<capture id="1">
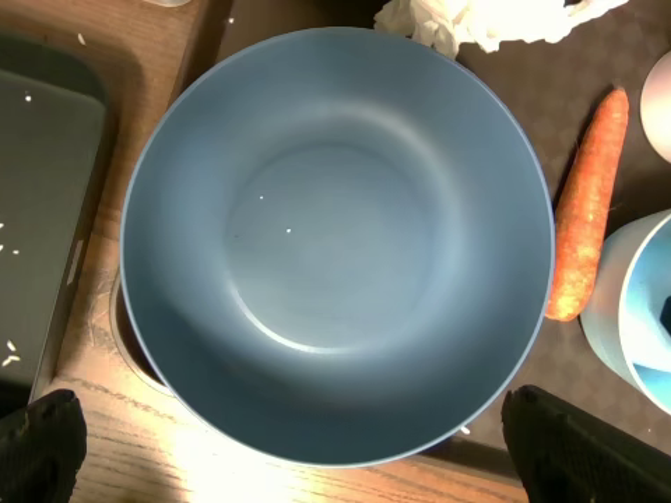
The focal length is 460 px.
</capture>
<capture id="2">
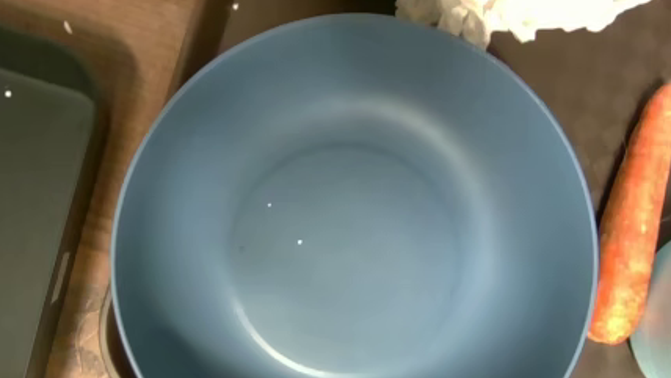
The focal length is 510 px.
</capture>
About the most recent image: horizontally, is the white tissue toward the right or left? Right.
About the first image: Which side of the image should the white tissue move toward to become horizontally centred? Left.
